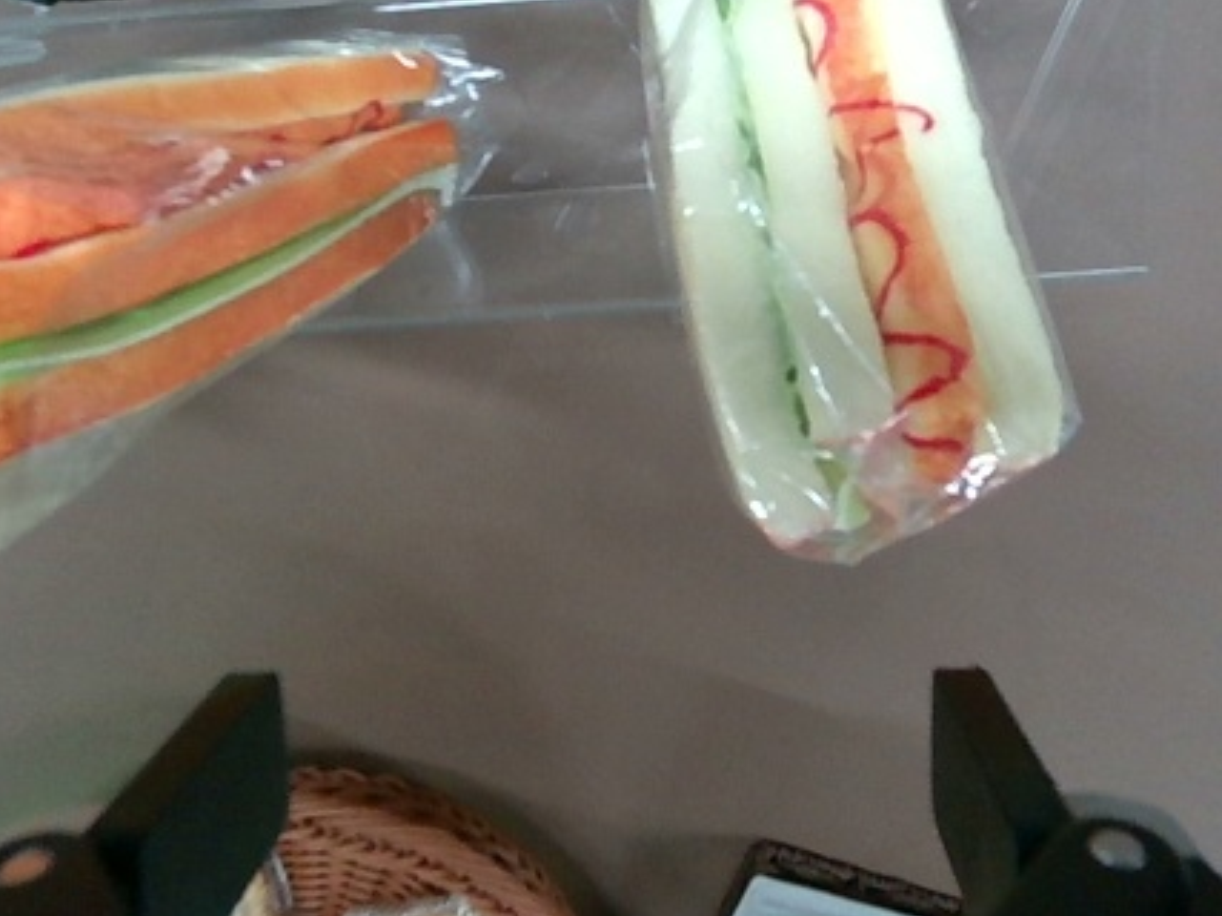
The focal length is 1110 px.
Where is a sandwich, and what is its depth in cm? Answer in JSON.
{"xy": [868, 327], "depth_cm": 16.2}
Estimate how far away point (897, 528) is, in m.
0.153
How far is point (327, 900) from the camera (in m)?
0.463
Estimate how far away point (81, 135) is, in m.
0.168
